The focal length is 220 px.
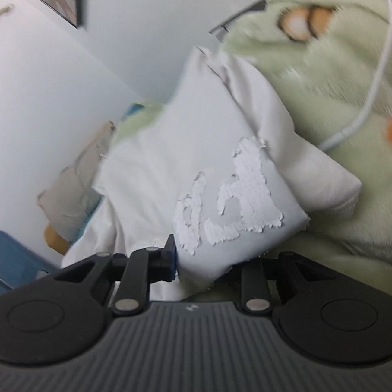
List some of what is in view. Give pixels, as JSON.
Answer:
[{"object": "white charging cable", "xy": [370, 99]}, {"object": "blanket", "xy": [355, 75]}]

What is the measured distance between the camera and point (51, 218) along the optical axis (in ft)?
3.608

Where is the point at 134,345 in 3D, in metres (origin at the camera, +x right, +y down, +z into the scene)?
(-0.014, 0.035, 0.042)

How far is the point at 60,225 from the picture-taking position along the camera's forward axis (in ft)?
3.626

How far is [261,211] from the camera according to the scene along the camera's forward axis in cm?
8.5

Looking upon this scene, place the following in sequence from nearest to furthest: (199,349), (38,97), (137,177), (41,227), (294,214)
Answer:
(199,349)
(294,214)
(137,177)
(38,97)
(41,227)

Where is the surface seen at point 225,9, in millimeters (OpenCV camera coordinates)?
(67, -414, 368)

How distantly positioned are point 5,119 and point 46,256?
961 millimetres

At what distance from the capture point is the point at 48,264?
1.284 metres

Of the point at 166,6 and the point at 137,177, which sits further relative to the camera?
the point at 166,6

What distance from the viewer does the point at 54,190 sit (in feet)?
3.598

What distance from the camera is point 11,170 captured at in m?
1.060

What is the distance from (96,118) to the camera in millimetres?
1226

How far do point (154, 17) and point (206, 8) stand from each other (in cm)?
22.6

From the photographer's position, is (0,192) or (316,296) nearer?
(316,296)

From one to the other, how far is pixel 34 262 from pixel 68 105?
1.062 meters

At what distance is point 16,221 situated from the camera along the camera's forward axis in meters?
1.137

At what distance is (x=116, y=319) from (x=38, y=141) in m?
1.461
